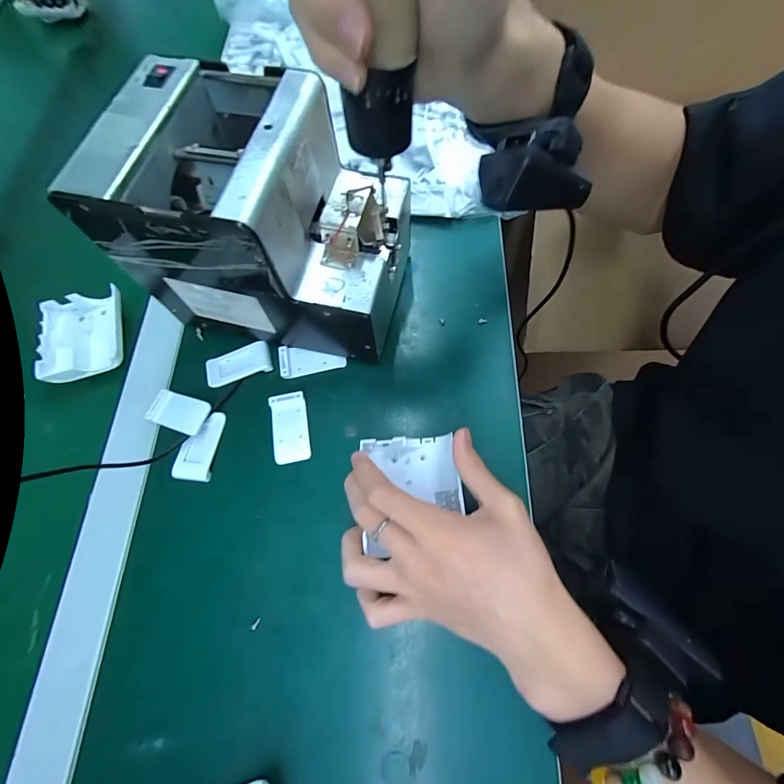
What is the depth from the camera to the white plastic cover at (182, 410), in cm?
30.3
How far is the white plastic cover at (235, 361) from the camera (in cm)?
31.8
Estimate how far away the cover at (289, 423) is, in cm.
29.5
